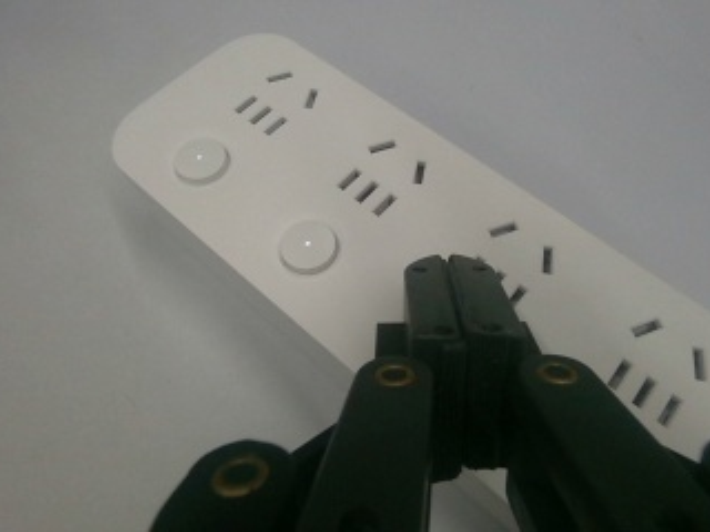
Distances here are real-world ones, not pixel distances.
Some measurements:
the point at (384, 72) distance from the point at (72, 91): 0.12 metres.
the point at (668, 411) depth: 0.10 metres.
the point at (480, 78) / the point at (440, 287) distance: 0.13 metres.
sensor-to-point at (442, 344) distance: 0.07 metres.
